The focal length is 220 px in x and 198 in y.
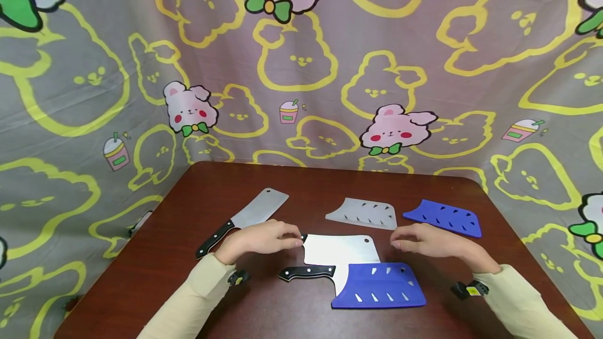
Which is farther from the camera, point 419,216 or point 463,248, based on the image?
point 419,216

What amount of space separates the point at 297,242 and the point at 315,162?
38.8cm

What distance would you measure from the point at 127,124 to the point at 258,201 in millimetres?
373

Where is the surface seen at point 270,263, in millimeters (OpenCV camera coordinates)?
(-73, 243, 516)

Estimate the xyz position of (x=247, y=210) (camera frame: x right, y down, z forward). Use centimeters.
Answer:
(-15.5, 13.0, 63.3)

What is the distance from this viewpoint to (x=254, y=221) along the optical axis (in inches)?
23.79

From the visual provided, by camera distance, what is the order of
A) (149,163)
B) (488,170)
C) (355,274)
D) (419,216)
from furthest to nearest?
(488,170) > (419,216) > (149,163) > (355,274)

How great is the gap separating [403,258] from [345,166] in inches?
14.21

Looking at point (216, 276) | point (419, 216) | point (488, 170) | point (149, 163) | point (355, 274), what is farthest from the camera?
point (488, 170)

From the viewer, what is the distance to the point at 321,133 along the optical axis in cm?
69.1

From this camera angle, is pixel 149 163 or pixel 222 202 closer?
pixel 149 163

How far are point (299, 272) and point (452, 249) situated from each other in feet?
1.001

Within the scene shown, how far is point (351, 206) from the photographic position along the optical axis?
648 millimetres

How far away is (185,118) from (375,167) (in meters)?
0.652

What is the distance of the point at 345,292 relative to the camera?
46.5 centimetres

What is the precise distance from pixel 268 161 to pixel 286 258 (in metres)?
0.394

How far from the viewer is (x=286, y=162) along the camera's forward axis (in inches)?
31.55

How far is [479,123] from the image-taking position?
1.851 feet

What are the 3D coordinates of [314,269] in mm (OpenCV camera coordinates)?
(28, 248, 497)

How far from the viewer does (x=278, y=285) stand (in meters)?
0.482

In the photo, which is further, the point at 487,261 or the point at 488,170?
the point at 488,170

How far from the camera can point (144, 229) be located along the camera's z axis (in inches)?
23.46

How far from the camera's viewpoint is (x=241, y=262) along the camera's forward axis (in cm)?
51.9
